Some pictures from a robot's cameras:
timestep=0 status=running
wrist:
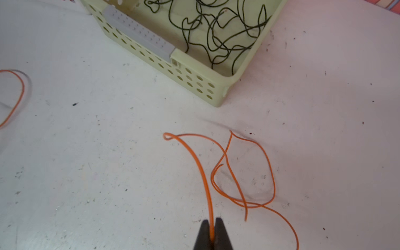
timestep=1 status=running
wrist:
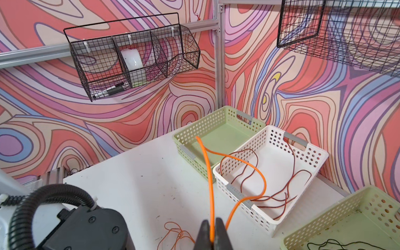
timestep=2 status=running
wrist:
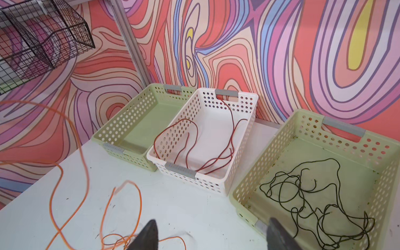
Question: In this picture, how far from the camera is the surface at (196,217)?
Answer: I'd say 39.4 centimetres.

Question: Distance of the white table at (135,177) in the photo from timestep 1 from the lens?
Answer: 62.4 centimetres.

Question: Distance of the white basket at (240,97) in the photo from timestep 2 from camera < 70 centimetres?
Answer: Yes.

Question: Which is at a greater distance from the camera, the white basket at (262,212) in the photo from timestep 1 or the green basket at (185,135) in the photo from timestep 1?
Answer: The green basket is further away.

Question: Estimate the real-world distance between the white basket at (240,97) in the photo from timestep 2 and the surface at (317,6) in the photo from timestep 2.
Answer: approx 27.1 centimetres

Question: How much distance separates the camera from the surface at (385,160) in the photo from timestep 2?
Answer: It's roughly 34.7 centimetres from the lens.

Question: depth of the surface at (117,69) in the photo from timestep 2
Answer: 75.9 centimetres, roughly.

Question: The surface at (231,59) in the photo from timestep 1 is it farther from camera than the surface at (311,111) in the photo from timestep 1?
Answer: Yes.

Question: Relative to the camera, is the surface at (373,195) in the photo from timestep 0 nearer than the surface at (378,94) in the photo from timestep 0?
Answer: Yes.

